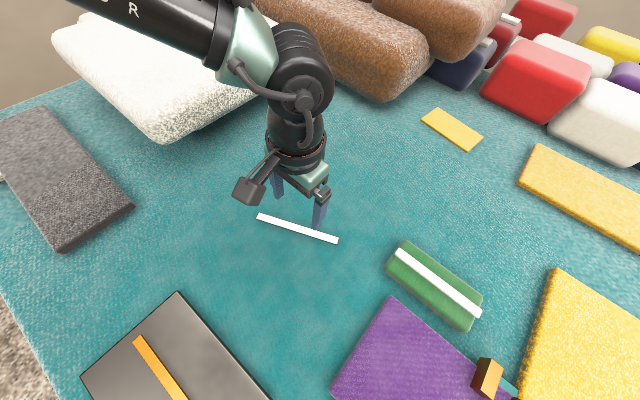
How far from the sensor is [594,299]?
44.4 centimetres

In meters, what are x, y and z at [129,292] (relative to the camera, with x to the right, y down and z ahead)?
(-0.332, 0.161, 0.411)

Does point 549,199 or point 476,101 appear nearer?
point 549,199

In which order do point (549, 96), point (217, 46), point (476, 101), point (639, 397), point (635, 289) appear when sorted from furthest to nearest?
point (476, 101), point (549, 96), point (635, 289), point (639, 397), point (217, 46)

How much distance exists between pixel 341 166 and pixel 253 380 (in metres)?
0.451

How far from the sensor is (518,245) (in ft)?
1.687

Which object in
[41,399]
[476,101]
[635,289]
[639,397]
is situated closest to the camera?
[639,397]

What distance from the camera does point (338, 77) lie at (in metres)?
0.708

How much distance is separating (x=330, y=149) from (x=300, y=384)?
0.488 m

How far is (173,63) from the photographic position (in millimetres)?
485

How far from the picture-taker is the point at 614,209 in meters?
0.557

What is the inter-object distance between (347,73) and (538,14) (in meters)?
0.786

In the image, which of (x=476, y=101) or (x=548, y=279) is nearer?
(x=548, y=279)

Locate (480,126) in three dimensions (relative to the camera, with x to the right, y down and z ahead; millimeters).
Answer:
(478, -219, 703)

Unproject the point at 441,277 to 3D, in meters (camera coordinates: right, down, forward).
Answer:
(0.225, 0.144, 0.438)

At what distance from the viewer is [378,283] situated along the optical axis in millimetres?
451

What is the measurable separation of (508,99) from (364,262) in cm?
69.1

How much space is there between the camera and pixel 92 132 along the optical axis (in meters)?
0.581

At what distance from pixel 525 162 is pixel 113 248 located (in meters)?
0.975

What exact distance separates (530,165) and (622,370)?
0.433 metres

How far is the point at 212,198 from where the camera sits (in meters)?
0.515

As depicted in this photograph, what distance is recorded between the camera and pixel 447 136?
659 millimetres

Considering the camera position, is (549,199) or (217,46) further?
(549,199)
